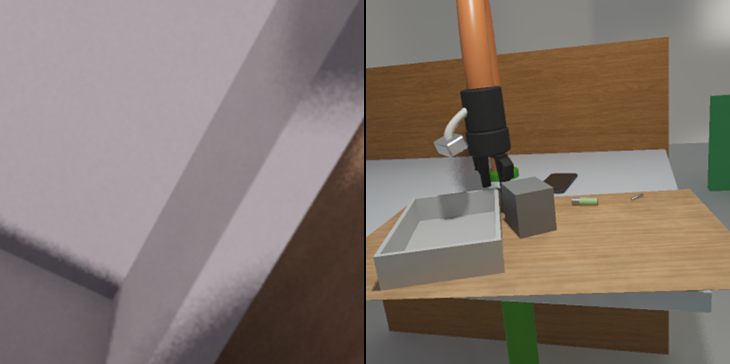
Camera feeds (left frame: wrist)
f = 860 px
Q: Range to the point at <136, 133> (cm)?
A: 13.1 cm.
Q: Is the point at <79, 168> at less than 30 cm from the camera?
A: Yes.
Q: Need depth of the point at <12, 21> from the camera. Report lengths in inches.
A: 5.0 in.
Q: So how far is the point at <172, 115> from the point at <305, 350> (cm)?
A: 4.8 cm.
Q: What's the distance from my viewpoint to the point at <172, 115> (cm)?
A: 13.1 cm.
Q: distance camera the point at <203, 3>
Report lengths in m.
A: 0.125 m.
